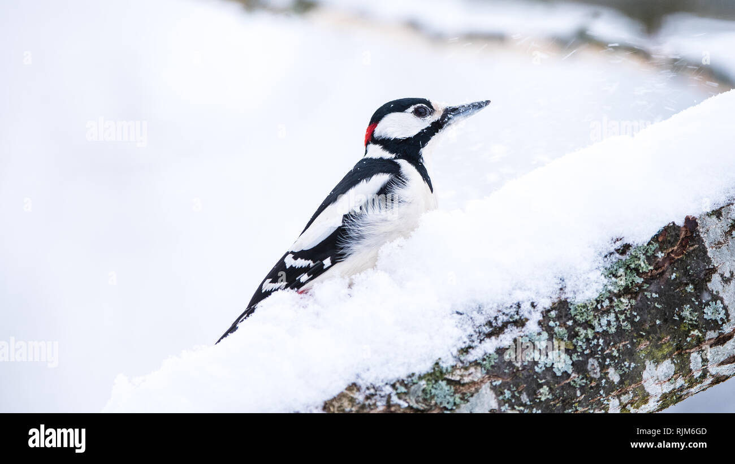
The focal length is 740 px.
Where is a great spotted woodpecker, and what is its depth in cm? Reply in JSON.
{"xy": [367, 199], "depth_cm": 44.0}
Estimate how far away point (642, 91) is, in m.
0.556
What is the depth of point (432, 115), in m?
0.499
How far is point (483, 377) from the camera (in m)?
0.292
